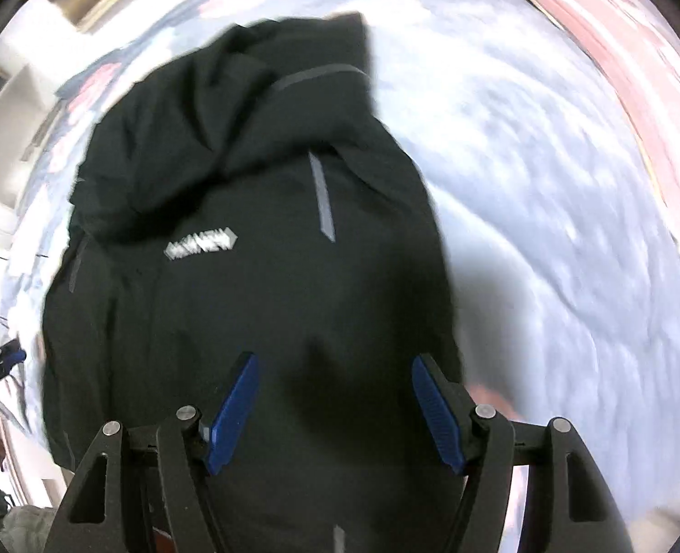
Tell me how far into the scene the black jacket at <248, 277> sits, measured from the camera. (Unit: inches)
It's about 8.0in away.
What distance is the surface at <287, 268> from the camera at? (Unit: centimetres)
It's 19.8cm away.
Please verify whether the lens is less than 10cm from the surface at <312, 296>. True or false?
False.
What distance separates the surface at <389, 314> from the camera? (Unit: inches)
6.7in.
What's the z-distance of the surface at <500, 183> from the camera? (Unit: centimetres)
Estimated at 19.9cm.
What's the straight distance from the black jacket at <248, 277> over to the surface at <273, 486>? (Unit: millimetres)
~151mm
